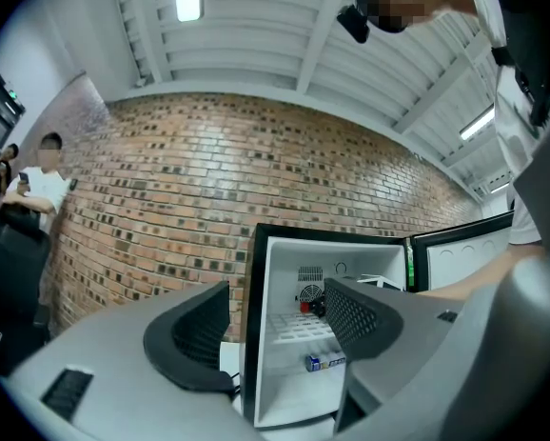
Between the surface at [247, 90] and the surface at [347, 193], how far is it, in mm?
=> A string stretched from the surface at [347, 193] to the surface at [247, 90] would measure 1272 mm.
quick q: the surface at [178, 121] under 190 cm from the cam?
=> yes
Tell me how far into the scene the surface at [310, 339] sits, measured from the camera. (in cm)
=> The distance between the lens and the surface at [310, 339] is 24.8 cm.
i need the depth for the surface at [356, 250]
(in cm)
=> The surface at [356, 250] appears at a camera distance of 32.6 cm.
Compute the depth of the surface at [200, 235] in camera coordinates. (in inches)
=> Along the camera's viewing axis, the surface at [200, 235] is 26.9 in out.
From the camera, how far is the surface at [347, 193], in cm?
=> Seen from the camera, the surface at [347, 193] lies at a depth of 91.2 cm.
